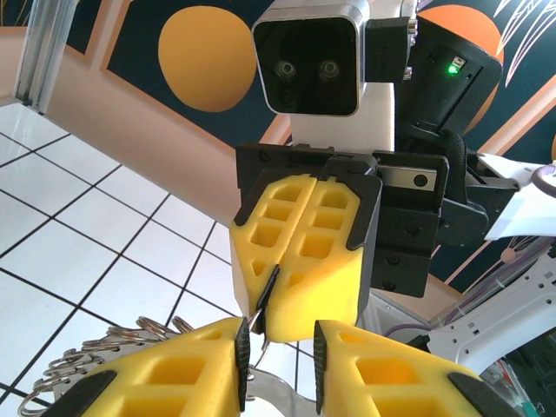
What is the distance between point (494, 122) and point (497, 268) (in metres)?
0.341

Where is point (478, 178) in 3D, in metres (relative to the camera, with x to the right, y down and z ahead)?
(0.156, -0.025, 0.264)

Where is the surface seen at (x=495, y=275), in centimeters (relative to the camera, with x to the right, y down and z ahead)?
(48.8, 14.5, 75.8)

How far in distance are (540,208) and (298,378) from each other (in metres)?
0.374

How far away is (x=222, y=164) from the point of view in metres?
0.697

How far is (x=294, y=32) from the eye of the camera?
0.430 ft

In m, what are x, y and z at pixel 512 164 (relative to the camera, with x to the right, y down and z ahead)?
(0.199, -0.038, 0.285)

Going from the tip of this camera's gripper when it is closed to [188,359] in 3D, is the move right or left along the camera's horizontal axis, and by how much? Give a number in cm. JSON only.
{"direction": "left", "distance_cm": 2.0}

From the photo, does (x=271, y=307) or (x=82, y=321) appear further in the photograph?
(x=82, y=321)

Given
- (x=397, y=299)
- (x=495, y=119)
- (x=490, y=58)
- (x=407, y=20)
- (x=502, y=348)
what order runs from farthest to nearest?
(x=397, y=299), (x=495, y=119), (x=502, y=348), (x=490, y=58), (x=407, y=20)

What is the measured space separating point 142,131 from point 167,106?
0.075 metres

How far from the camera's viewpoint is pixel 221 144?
0.678 metres

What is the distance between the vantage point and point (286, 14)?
0.428 ft

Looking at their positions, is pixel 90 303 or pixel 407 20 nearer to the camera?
pixel 407 20

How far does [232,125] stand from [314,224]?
0.564m

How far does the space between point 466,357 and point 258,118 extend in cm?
50.4

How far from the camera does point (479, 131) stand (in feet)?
2.050

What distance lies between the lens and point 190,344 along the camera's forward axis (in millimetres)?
75

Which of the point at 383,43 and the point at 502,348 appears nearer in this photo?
the point at 383,43

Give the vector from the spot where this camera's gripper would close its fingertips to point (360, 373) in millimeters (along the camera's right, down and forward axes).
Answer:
(16, -1, -25)

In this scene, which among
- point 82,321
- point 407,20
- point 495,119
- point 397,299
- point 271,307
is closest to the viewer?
point 271,307

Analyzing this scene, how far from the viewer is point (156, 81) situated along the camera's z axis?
632 millimetres

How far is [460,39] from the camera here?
0.619 feet

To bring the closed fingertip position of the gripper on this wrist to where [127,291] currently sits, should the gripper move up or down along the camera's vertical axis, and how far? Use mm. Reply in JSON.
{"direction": "down", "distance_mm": 70}

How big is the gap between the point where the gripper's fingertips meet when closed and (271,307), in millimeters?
13

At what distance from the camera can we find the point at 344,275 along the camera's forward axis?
0.114 metres

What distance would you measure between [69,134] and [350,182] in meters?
0.623
